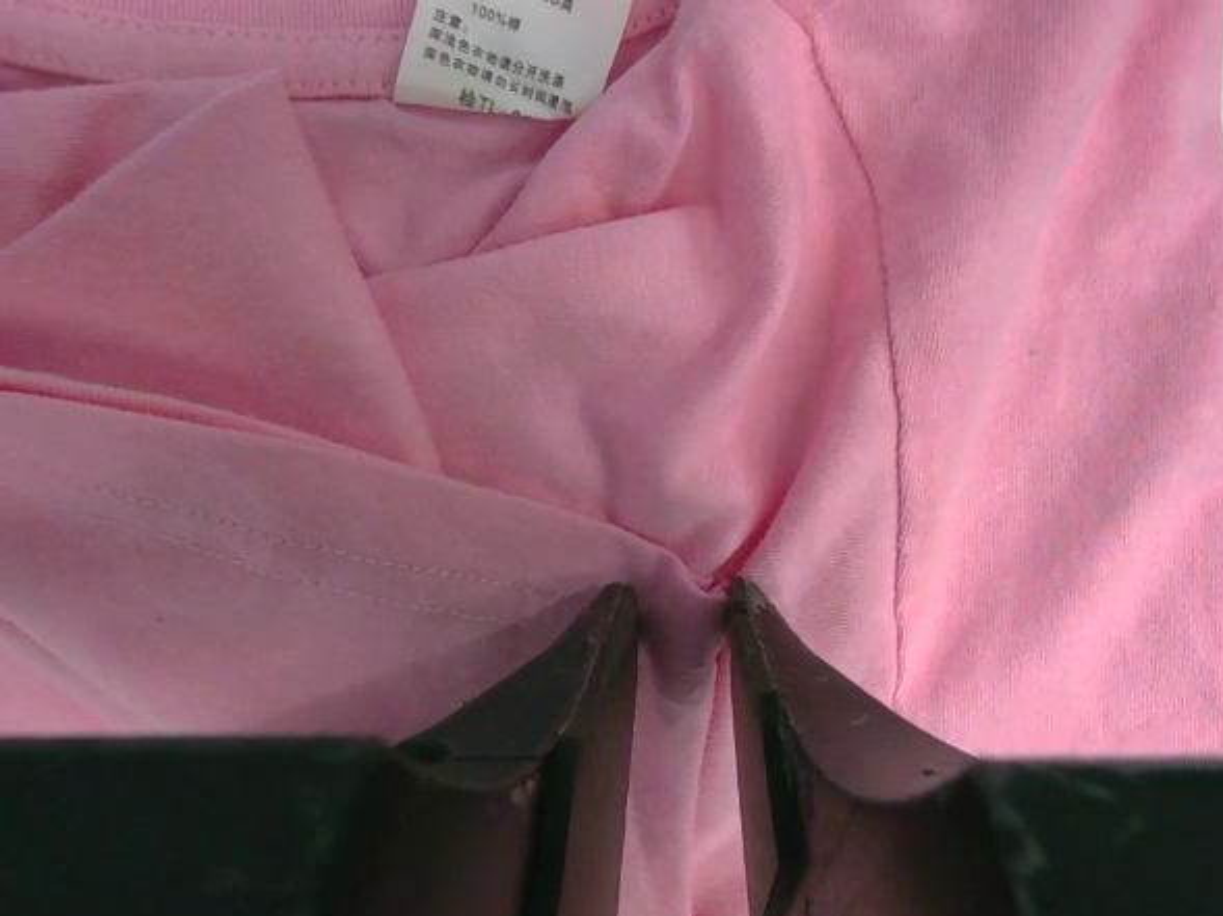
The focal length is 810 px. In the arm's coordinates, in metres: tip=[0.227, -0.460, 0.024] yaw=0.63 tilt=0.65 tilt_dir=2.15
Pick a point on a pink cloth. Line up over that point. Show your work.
Pink cloth: at (852, 316)
Going straight down, the gripper lands at: (680, 604)
Offset right in the picture ≈ 0.029 m
Offset up in the picture ≈ 0.051 m
Picture right, in the arm's axes = (cos(yaw), sin(yaw)) = (cos(0.63), sin(0.63)) = (0.808, 0.589)
Picture up, in the arm's axes = (-sin(yaw), cos(yaw)) = (-0.589, 0.808)
Move = offset right × picture right + offset up × picture up = 0.029 × (0.808, 0.589) + 0.051 × (-0.589, 0.808) = (-0.007, 0.058) m
Target = tip + move = (0.227, -0.460) + (-0.007, 0.058) = (0.220, -0.402) m
Length of the move = √((-0.007)² + 0.058²) = 0.058 m
Lined up already (within 0.02 m)? 0.058 ≥ 0.02, so no
